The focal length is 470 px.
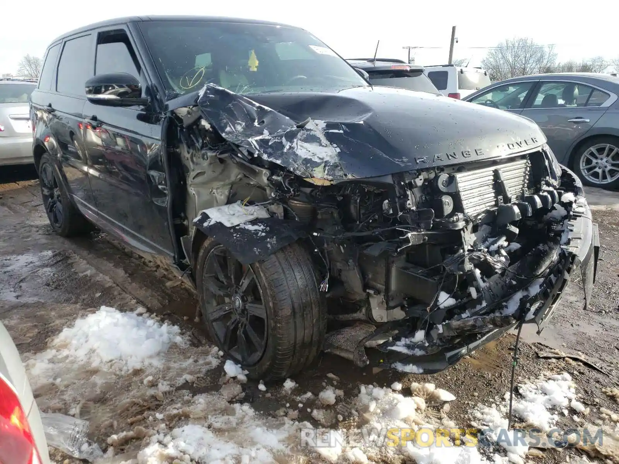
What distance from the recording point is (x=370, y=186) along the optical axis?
7.22 ft

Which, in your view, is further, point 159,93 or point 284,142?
point 159,93

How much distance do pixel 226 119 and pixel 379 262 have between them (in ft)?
3.53

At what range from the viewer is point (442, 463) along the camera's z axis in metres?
2.07

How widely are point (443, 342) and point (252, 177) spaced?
1.25 m

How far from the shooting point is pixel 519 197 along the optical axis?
2674mm

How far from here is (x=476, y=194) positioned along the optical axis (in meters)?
2.40

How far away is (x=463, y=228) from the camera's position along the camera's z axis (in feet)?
7.04

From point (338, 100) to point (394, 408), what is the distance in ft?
5.44

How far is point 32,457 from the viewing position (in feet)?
4.04

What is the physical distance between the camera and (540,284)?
219 cm

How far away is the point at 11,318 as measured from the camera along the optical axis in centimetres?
354

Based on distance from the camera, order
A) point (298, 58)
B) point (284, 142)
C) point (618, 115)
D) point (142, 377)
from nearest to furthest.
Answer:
point (284, 142) → point (142, 377) → point (298, 58) → point (618, 115)

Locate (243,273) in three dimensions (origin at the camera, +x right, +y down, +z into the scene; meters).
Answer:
(-0.37, 0.23, 2.63)

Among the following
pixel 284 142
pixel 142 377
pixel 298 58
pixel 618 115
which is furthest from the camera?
pixel 618 115

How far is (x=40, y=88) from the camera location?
5109 mm

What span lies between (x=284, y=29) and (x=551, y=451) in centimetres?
338

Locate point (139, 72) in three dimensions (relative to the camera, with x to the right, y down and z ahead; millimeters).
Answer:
(-1103, -1037, 3082)

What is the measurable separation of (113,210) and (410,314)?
2.58m

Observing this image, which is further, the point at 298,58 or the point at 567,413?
the point at 298,58

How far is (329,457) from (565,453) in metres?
1.09

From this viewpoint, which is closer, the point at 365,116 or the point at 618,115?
the point at 365,116

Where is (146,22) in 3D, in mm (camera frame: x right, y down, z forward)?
(-1110, -1426, 3227)
